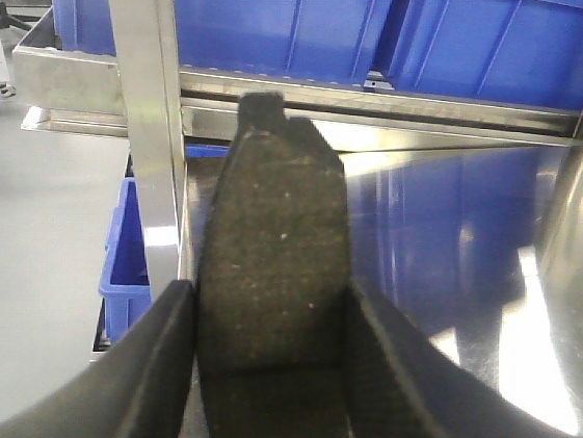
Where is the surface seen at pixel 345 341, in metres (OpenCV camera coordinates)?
(0.011, 0.026, 0.113)

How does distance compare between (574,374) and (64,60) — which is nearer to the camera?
(574,374)

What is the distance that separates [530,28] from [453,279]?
0.439 meters

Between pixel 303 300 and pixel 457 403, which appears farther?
pixel 303 300

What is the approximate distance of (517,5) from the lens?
0.696 m

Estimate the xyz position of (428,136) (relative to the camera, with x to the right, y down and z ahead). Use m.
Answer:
(0.183, -0.110, 0.693)

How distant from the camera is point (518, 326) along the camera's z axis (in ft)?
1.447

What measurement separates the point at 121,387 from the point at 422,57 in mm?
728

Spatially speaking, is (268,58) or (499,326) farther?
(268,58)

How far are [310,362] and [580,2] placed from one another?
0.769 m

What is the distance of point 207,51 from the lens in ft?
2.322

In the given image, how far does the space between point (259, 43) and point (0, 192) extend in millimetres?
1574

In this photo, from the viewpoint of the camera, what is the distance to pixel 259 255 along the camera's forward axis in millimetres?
108

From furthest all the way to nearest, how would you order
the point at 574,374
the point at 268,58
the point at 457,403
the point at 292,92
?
the point at 268,58
the point at 292,92
the point at 574,374
the point at 457,403

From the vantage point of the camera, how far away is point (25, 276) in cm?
154.8

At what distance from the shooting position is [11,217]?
1768mm

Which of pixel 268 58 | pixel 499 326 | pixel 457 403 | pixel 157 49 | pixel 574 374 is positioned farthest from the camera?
pixel 268 58

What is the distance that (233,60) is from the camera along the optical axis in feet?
2.371

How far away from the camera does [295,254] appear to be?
0.110 meters

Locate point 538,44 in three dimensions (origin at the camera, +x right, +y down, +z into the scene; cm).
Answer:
(35.1, -24.9, 73.7)

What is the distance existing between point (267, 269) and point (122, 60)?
0.508 m

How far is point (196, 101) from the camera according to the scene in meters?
0.620

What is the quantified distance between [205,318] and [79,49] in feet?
2.080
